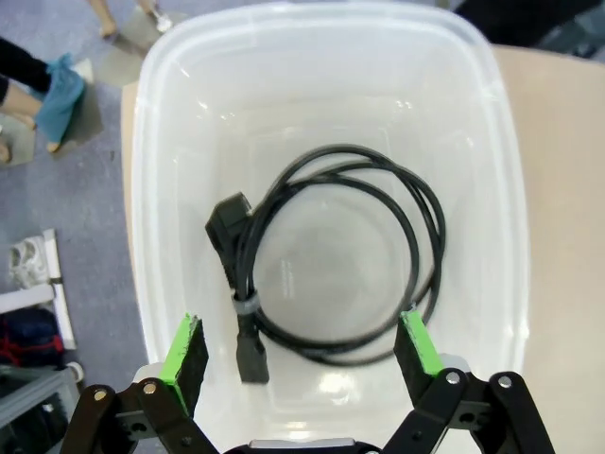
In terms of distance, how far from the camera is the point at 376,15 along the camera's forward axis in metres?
0.169

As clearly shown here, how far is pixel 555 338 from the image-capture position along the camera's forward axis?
282 millimetres

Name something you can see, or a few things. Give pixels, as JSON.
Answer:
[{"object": "clear plastic bin", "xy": [143, 189]}]

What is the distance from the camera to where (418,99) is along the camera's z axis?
246mm

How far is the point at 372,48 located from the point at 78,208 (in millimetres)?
1374

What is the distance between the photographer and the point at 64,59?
103.1cm

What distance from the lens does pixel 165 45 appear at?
0.165 m

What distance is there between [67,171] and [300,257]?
1364 mm

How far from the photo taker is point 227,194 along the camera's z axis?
27.8 centimetres

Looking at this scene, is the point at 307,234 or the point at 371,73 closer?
the point at 371,73

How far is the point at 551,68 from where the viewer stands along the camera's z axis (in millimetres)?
278

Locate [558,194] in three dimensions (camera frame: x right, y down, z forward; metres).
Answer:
(0.263, -0.041, 0.280)

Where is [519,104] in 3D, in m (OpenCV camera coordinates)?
(0.220, -0.131, 0.280)

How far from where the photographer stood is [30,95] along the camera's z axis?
3.229 feet

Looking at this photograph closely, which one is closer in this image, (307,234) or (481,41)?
(481,41)

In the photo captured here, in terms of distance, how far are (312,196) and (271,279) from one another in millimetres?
76

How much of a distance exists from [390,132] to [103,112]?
133.5 cm
